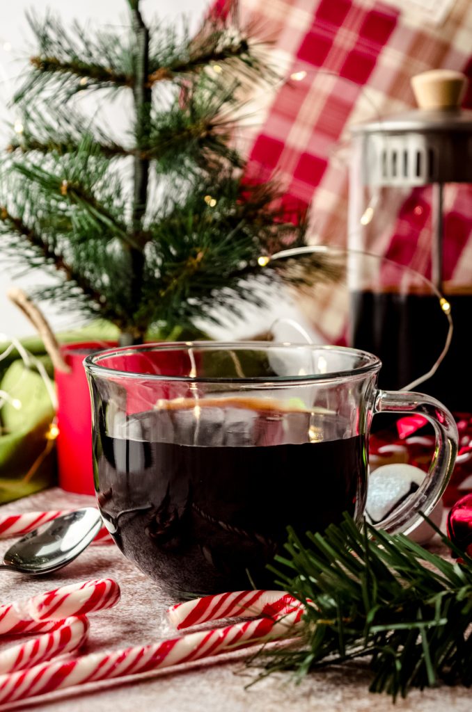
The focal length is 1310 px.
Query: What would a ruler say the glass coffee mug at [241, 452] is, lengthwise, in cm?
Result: about 12.5 cm
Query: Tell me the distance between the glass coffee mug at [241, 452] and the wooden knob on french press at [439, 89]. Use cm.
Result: about 32.9 cm
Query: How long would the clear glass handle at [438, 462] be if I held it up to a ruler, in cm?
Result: about 4.9 cm
